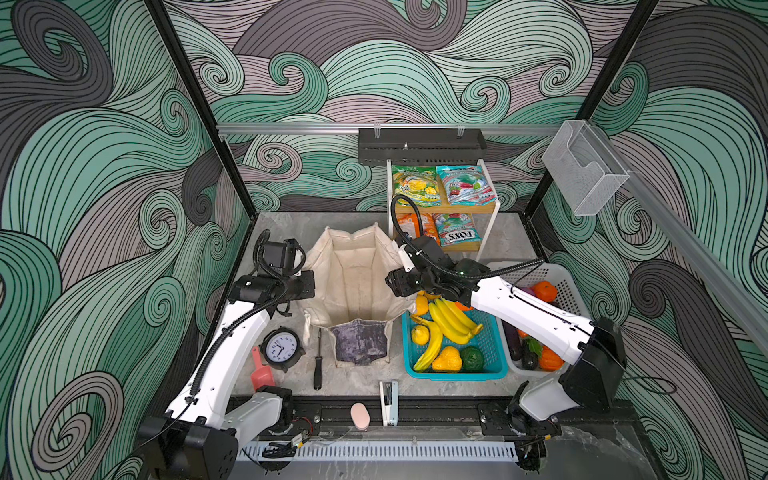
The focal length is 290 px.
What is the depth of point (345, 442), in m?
0.720
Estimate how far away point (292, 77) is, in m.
0.869
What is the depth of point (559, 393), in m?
0.525
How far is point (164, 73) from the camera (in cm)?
77.0
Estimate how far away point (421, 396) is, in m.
0.793
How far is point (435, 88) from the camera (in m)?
0.886
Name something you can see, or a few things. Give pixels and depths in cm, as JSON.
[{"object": "single yellow banana", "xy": [435, 339], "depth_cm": 83.2}, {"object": "green avocado", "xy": [471, 357], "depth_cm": 80.2}, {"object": "green Fox's candy bag", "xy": [454, 229], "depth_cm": 92.7}, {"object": "pink eraser", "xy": [360, 415], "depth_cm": 74.2}, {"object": "green-red candy bag", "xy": [463, 185], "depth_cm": 78.9}, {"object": "white slotted cable duct", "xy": [502, 451], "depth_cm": 71.3}]
